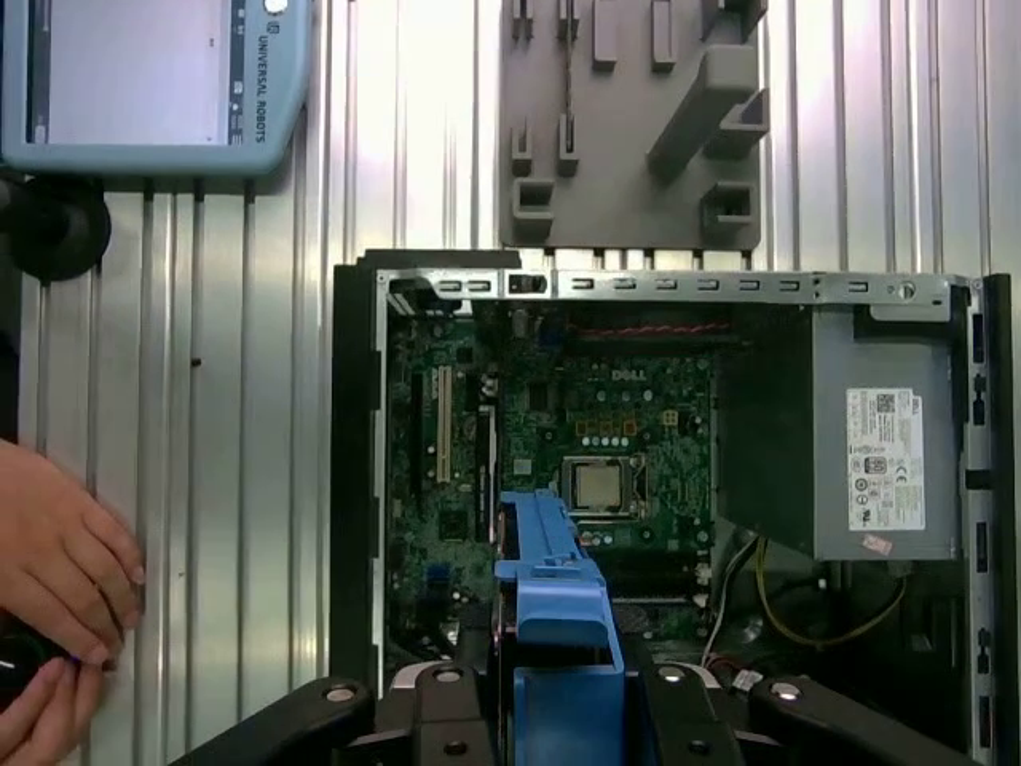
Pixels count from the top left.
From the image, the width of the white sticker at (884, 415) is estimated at 4.2cm.
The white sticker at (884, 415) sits 34.7cm from the camera.
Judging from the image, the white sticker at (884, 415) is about 7.6cm long.
